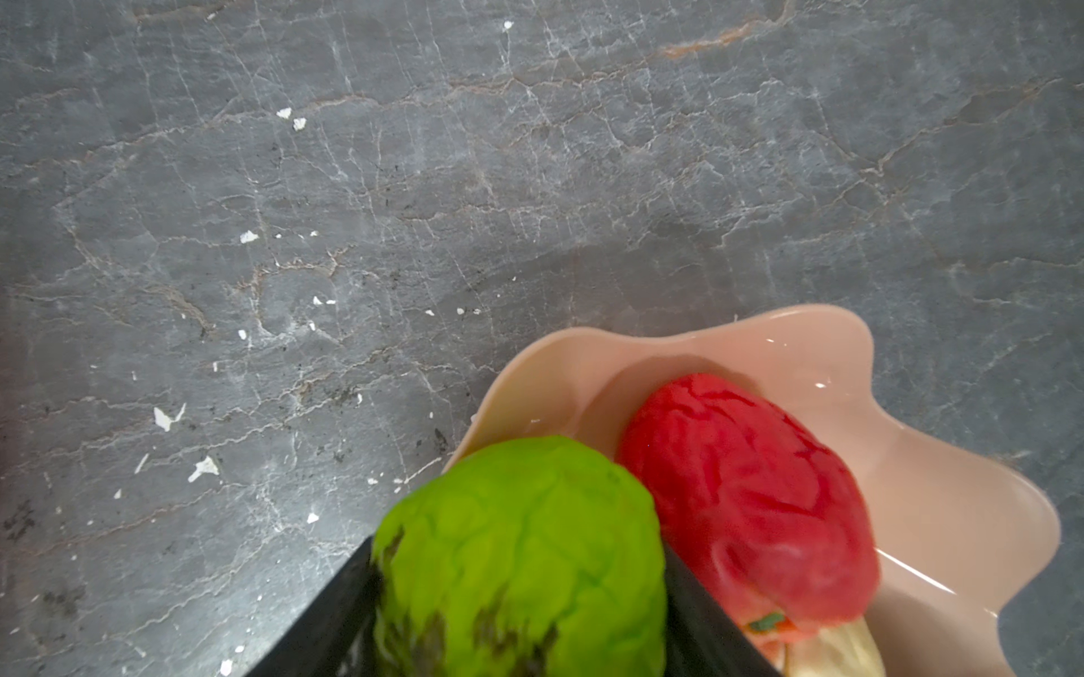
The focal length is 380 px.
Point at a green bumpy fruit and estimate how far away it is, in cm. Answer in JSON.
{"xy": [517, 555], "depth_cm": 6.7}
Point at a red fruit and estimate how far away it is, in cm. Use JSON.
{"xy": [758, 497], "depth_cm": 9.1}
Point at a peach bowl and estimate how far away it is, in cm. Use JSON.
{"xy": [965, 523], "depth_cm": 13.5}
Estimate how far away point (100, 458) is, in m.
0.149
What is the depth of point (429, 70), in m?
0.179
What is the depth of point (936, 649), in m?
0.144
